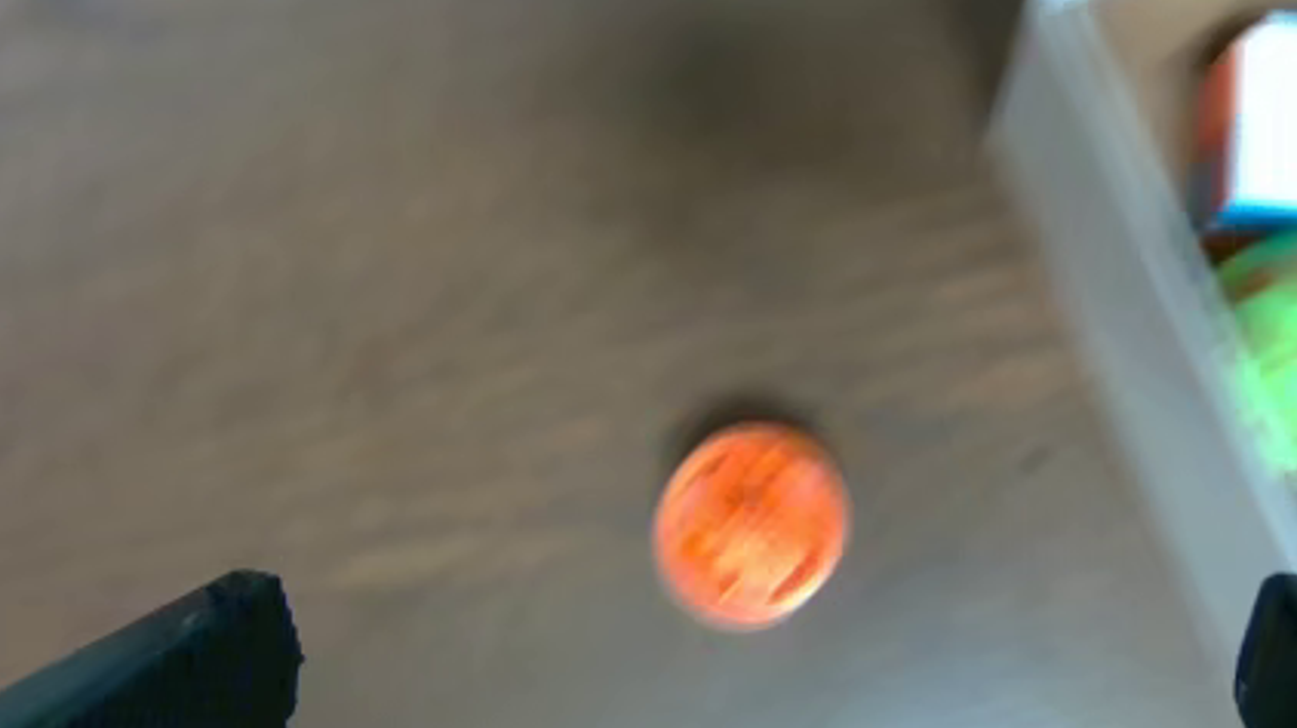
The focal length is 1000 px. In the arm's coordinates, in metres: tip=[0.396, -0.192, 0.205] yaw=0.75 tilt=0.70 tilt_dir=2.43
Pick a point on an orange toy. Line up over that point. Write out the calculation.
Orange toy: pixel (754, 517)
Spot straight below the gripper: (809, 557)
Gap right in the image ≈ -0.015 m
Gap up in the image ≈ 0.010 m
Image right, in the arm's axes = (cos(yaw), sin(yaw)) = (cos(0.75), sin(0.75)) = (0.732, 0.682)
Image up, in the arm's axes = (-sin(yaw), cos(yaw)) = (-0.682, 0.732)
Move = gap right × image right + gap up × image up = -0.015 × (0.732, 0.682) + 0.010 × (-0.682, 0.732) = (-0.018, -0.003) m
Goal = tip + move = (0.396, -0.192) + (-0.018, -0.003) = (0.378, -0.195) m
Length of the move = √((-0.018)² + (-0.003)²) = 0.018 m
Lined up to begin with (within 0.02 m)? 0.018 < 0.02, so yes
